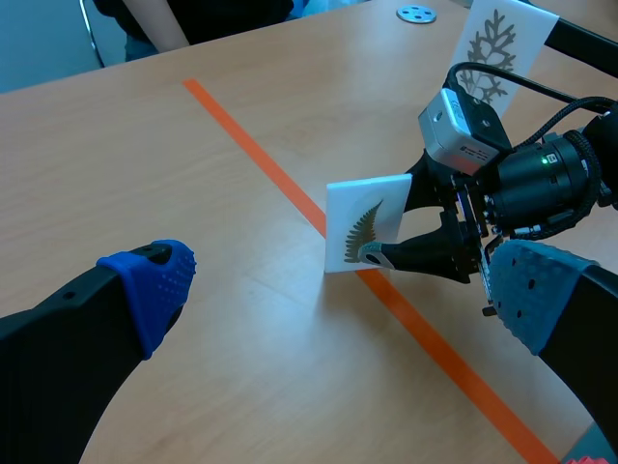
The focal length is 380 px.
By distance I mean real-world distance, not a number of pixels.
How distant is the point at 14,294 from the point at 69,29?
32.16 inches

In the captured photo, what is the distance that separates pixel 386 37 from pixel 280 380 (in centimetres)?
58.9

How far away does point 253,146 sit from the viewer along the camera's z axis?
1.476 ft

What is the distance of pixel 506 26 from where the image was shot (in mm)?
424

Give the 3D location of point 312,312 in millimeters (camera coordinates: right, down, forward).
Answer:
(0, 62, 326)

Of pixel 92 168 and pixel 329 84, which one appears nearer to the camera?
pixel 92 168

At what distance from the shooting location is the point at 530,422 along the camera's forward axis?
280 millimetres

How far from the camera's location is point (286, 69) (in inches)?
22.02

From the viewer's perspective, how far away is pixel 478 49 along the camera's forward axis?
457 millimetres

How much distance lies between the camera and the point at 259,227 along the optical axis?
37.8 centimetres

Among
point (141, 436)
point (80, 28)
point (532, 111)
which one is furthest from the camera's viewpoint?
point (80, 28)

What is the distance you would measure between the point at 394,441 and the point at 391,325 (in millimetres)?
90

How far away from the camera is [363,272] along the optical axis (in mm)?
353

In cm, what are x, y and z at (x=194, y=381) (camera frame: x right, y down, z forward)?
(-8.9, 10.7, 28.7)

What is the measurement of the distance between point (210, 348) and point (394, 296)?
162 millimetres

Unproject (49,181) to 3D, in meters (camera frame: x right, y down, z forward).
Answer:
(-0.281, -0.063, 0.402)

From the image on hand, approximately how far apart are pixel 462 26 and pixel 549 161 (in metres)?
0.57

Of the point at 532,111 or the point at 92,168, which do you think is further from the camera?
the point at 532,111

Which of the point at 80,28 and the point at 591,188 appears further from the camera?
the point at 80,28

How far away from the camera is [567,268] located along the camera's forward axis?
8.1cm

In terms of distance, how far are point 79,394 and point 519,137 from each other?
1.804 feet

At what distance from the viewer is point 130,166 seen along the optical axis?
42.1 centimetres

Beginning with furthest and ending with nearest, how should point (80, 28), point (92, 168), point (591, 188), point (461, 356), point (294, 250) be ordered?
point (80, 28), point (92, 168), point (294, 250), point (461, 356), point (591, 188)
